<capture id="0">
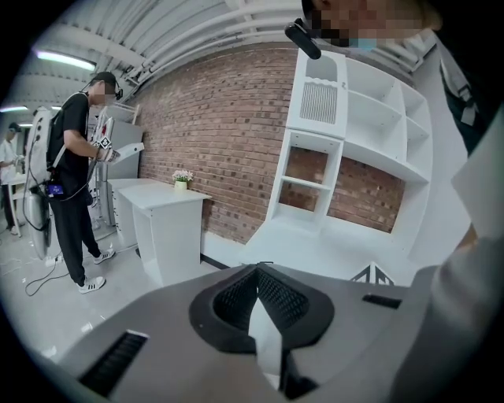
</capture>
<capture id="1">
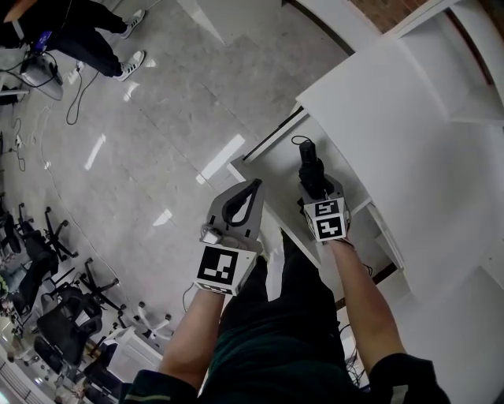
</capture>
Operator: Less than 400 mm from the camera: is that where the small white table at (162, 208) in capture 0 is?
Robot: no
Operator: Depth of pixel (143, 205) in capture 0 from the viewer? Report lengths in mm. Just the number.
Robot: 504
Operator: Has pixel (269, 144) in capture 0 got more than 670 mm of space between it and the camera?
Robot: yes
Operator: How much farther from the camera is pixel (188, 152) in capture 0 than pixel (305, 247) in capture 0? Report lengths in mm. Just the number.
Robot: 644
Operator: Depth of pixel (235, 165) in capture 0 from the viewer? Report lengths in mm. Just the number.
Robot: 941
